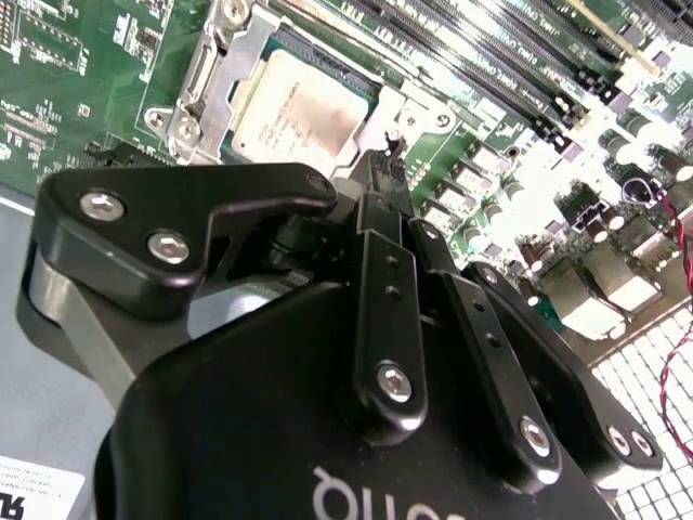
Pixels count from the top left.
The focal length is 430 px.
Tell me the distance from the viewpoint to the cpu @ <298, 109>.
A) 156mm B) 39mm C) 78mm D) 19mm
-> A
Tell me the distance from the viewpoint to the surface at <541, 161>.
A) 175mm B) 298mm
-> A
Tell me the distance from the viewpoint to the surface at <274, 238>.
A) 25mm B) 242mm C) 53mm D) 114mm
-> D
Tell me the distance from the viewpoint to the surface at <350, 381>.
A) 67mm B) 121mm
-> A
